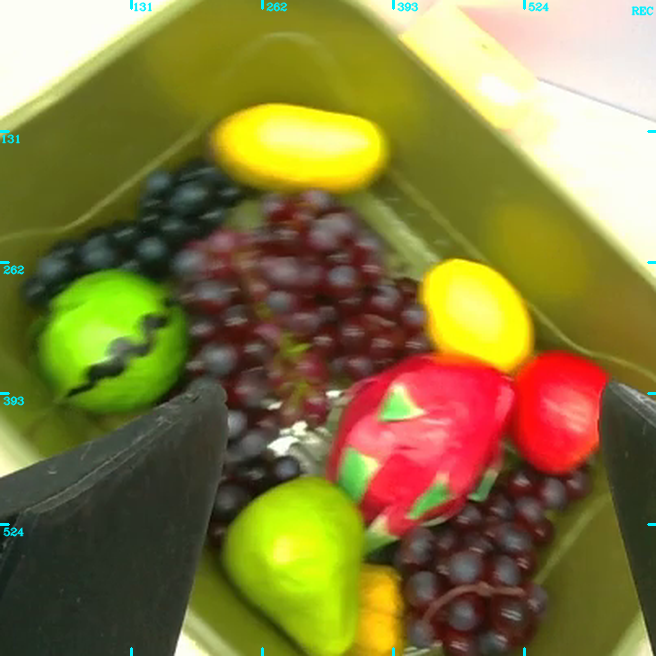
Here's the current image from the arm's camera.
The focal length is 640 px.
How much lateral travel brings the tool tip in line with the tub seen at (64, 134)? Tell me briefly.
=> It's 17.6 cm to the left.
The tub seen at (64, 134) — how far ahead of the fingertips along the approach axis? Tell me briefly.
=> 19.3 cm.
